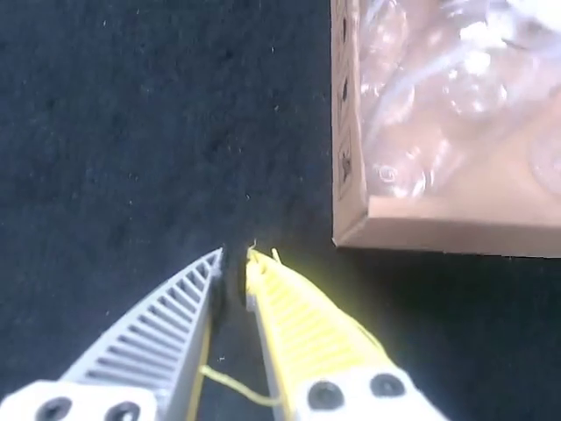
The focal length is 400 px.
1. closer one? pixel (96, 406) / the box near (403, 235)
pixel (96, 406)
2. Which one is closer up, pixel (42, 181) or pixel (255, 362)?
pixel (255, 362)
3. Judging by depth only, is pixel (57, 341) nearer to the viewer than pixel (193, 127)? Yes or no?
yes
4. Pixel (128, 277) — depth?
17.9 cm
5. How far into the scene is pixel (453, 260), counting from the camera?
18.6 cm
